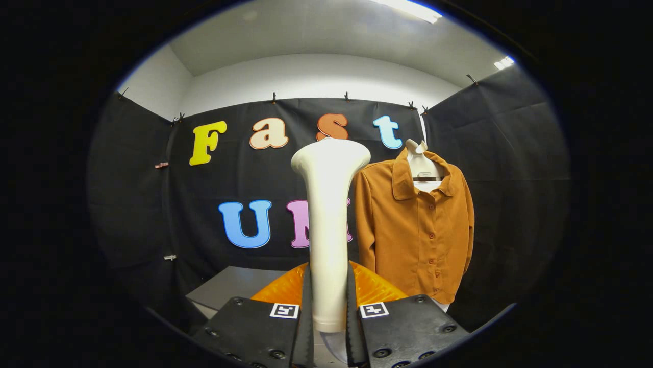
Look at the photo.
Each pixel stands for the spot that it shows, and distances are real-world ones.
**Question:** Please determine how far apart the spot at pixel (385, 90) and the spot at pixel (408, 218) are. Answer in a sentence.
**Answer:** The spot at pixel (385, 90) and the spot at pixel (408, 218) sit about 52.4 inches from each other.

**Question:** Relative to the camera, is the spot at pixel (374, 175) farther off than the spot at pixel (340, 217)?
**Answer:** Yes

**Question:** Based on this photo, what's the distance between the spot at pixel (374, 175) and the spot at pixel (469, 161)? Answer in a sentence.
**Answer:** In the real scene, the spot at pixel (374, 175) and the spot at pixel (469, 161) are separated by 32.6 inches, point to point.

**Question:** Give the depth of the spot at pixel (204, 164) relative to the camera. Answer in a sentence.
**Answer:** Along the camera's viewing axis, the spot at pixel (204, 164) is 32.6 inches out.

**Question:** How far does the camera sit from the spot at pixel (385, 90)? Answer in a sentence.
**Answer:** Measured from the camera, the spot at pixel (385, 90) is 44.7 inches away.

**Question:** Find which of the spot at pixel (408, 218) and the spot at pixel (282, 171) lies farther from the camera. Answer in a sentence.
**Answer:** For the spot at pixel (408, 218) versus the spot at pixel (282, 171), the deeper object is the spot at pixel (282, 171).

